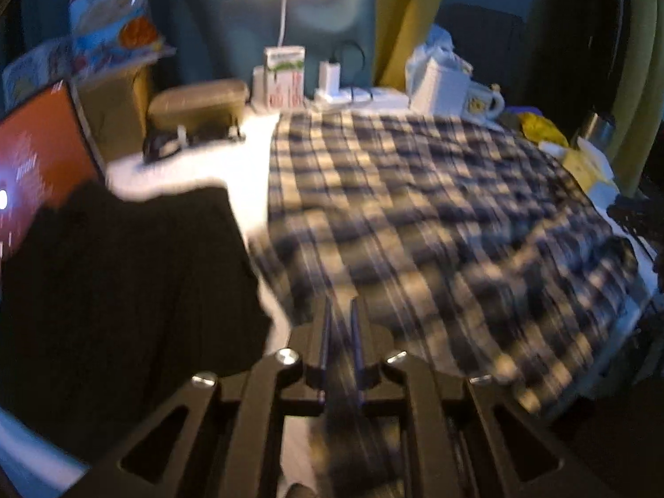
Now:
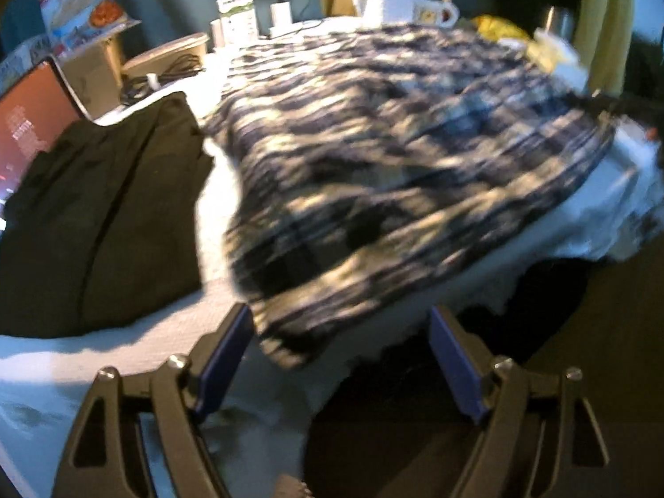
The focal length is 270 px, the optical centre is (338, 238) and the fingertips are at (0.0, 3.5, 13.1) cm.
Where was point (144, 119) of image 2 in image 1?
[175, 219]
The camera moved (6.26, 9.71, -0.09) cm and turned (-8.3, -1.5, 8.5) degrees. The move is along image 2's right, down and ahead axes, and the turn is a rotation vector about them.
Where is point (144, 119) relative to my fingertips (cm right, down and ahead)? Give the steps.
Match in image 1: (175, 219)
Lens distortion: too large to triangulate
Depth ≈ 19.8 cm
Right of the camera ≈ -19.3 cm
Down from the camera ≈ -11.8 cm
Offset = (right, down, depth) - fingertips = (-19.3, -11.8, 19.8) - (0.0, 3.5, 13.1) = (-19.3, -15.3, 6.7) cm
Between the fingers? no
